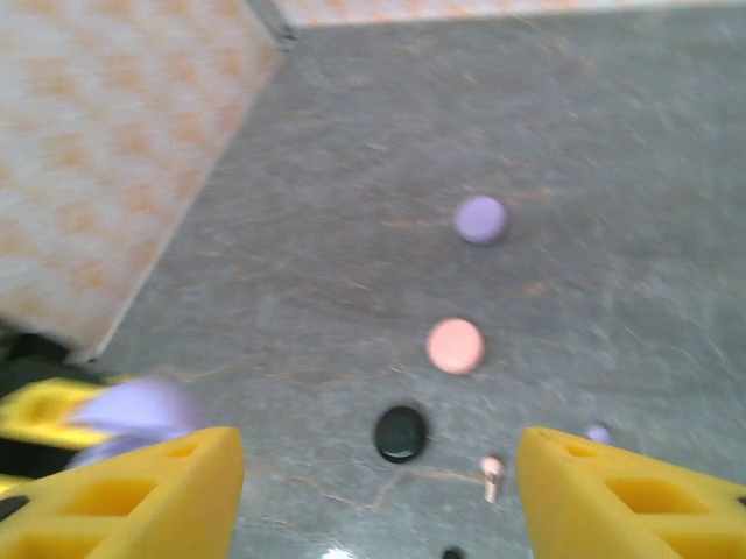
The answer for where the pink disc at (455, 340) is vertically in the image relative to the lilac disc at (480, 221) is down.
Given the location of the black disc at (400, 430), the move that brings the pink disc at (455, 340) there in camera terms is 4.9 centimetres to the left, 7.7 centimetres down and 0.9 centimetres back.
